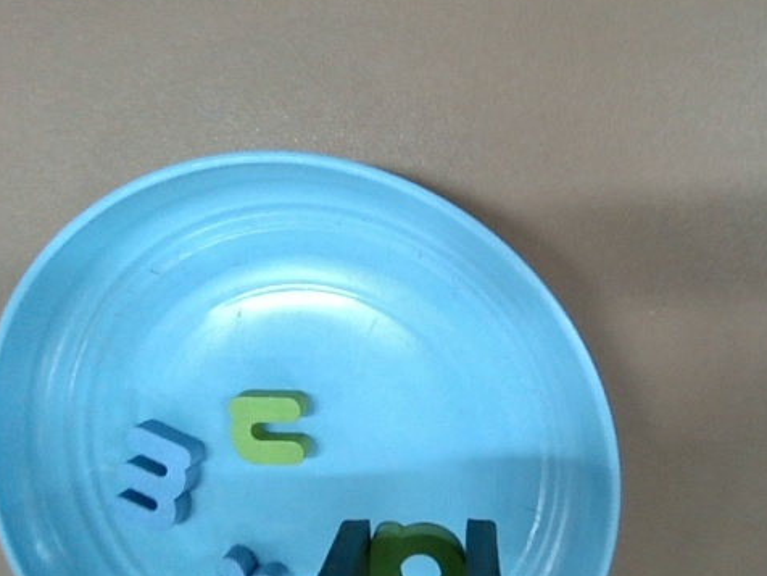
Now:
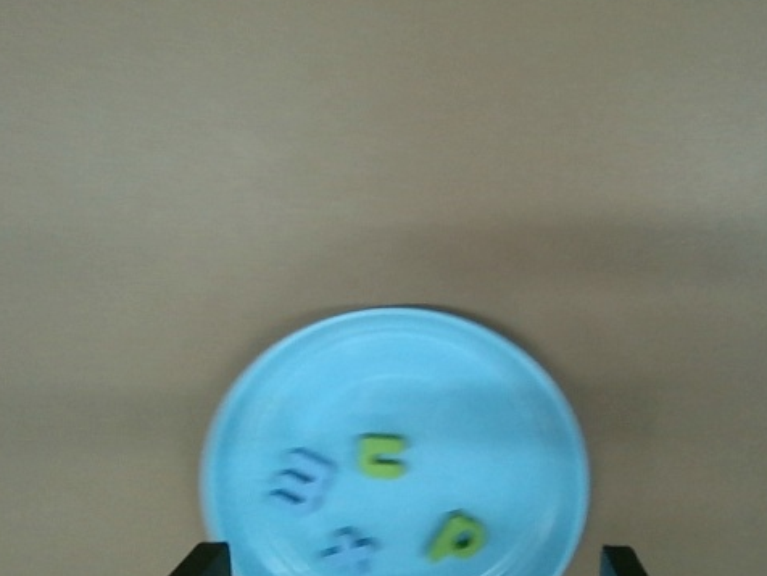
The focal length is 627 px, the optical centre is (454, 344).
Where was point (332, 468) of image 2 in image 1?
[199, 451]
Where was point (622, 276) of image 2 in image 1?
[659, 81]
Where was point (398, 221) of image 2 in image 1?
[257, 26]
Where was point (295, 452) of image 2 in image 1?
[141, 427]
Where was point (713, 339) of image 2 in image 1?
out of view
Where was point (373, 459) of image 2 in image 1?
[256, 431]
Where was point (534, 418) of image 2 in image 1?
[514, 349]
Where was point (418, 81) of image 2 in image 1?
out of view
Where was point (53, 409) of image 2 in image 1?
out of view
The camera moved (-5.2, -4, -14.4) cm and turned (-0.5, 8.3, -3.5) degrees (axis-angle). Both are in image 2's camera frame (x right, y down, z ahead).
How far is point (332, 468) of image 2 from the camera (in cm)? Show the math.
Same point in image 1: (199, 451)
Lens distortion: small
Corrected for the turn = (199, 451) rotated by (0.5, -8.3, 3.5) degrees = (80, 433)
Parallax in x = 80 - 332 = -252 px
Pixels from centre = 80 - 454 = -374 px
Depth = (focal length * move right - pixels from centre * move ahead) / parallax = (627 * (-5.2) - (-374) * (-14.4)) / (-252) = (-3260.4 - 5385.6) / (-252) = -8646 / (-252) = 34.3 cm
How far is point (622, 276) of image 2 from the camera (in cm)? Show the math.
Same point in image 1: (659, 81)
Lens distortion: small
Corrected for the turn = (659, 81) rotated by (0.5, -8.3, 3.5) degrees = (578, 94)
Parallax in y = 94 - 276 = -182 px
Pixels from centre = 94 - 344 = -250 px
Depth = (focal length * move down - pixels from centre * move ahead) / parallax = (627 * (-4) - (-250) * (-14.4)) / (-182) = (-2508 - 3600) / (-182) = -6108 / (-182) = 33.6 cm
